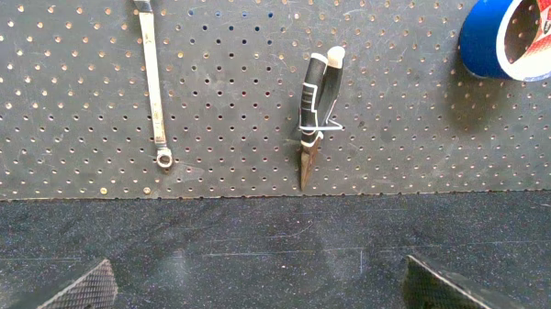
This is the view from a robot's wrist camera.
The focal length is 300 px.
Q1. Exercise: find the lateral displacement from the fingertips to the blue tape roll seen at (499,36). Tell me briefly.
A1. I'd say 216 millimeters to the right.

Q2. Based on this wrist cam shot, is the wrench seen at (154,82) left of where the TCP is now? (Y/N)
A2. Y

Q3. How far does the hand need to go straight ahead to be even with the wrench seen at (154,82)? Tell me briefly.
A3. Roughly 238 millimeters ahead of the tips.

Q4. wrist cam: the blue tape roll seen at (499,36) above or below the jaws' center line, how far
Tell me briefly.
A4. Move 60 millimeters up.

Q5. Which side of the fingers is the pegboard seen at (55,109) on, and how far over? Tell me briefly.
A5. 226 millimeters to the left, roughly.

